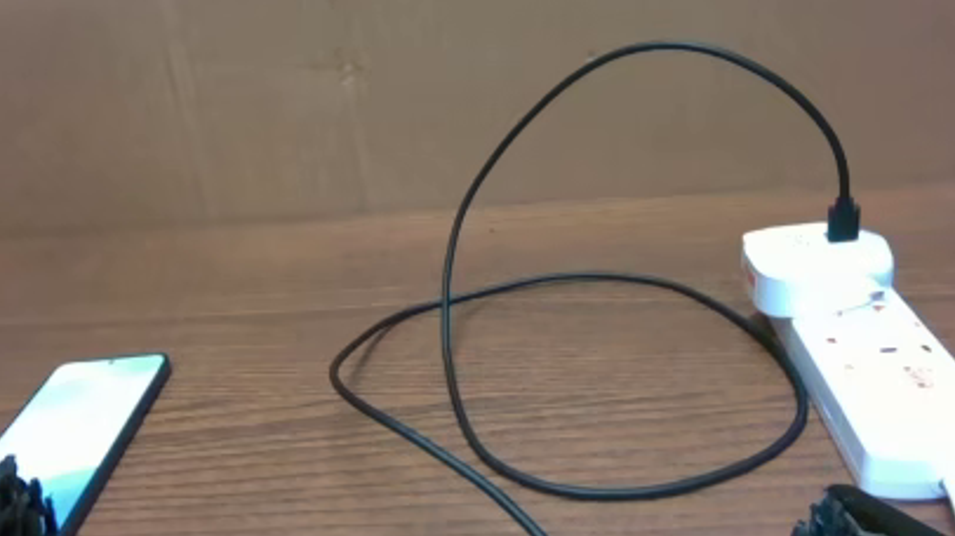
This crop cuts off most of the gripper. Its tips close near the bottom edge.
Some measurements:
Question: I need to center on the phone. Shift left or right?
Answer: My answer: left.

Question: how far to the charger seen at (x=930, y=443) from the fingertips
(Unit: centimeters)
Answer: I'd put it at 28.9cm.

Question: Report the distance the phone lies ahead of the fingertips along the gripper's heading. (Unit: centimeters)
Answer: Approximately 25.6cm.

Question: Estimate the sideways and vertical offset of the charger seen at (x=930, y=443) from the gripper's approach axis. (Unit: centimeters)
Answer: Move the gripper 19.5cm to the right and 12.8cm down.

